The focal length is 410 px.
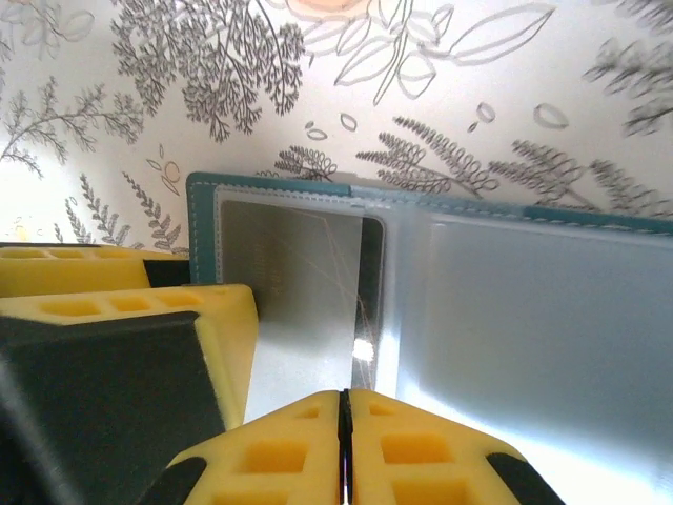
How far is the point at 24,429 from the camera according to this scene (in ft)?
0.223

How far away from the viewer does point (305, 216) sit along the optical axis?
0.379 feet

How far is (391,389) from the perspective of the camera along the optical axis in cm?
11.3

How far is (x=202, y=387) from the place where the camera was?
92mm

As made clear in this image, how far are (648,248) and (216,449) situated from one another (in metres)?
0.090

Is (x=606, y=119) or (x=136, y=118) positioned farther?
(x=136, y=118)

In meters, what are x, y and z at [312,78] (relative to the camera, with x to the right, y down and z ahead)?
(-0.007, -0.047, 0.110)

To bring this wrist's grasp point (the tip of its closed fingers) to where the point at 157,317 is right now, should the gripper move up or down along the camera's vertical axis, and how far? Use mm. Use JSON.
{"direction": "up", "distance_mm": 22}

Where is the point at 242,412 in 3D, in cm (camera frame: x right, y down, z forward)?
(-2.5, 4.1, 10.5)

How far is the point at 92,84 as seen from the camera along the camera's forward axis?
156 mm

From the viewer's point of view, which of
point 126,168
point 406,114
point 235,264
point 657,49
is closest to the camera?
point 657,49

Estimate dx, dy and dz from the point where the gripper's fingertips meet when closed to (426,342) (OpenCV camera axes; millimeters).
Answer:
(21, -12, 13)

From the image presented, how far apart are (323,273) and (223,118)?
0.059 metres

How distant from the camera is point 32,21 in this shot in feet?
0.540

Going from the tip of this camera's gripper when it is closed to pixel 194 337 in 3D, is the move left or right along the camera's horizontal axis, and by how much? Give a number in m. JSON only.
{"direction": "left", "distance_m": 0.032}

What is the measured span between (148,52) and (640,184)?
147 mm

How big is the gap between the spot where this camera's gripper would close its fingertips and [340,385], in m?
0.028

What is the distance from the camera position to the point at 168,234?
15.4 centimetres

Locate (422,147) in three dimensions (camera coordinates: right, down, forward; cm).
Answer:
(2.0, -2.5, 10.0)

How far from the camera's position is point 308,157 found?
11.7 cm

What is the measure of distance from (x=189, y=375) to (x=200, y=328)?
0.010 m

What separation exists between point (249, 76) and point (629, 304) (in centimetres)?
11.3

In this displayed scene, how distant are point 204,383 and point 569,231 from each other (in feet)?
0.286

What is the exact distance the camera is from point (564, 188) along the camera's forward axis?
8.7 centimetres

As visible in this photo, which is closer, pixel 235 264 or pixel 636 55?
pixel 636 55

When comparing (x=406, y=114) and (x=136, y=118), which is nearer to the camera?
(x=406, y=114)

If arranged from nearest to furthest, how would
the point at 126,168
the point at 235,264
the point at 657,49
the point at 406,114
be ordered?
the point at 657,49
the point at 406,114
the point at 235,264
the point at 126,168
